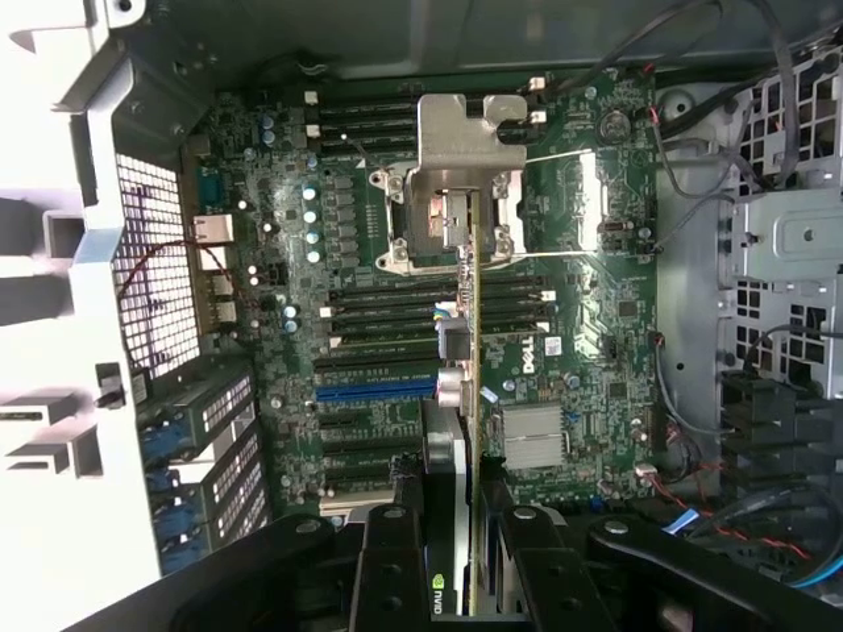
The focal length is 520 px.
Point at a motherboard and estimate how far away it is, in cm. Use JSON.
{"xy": [340, 302], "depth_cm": 35.2}
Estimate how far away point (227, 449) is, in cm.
30.2
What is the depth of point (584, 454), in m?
0.377
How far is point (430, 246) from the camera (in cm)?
35.0
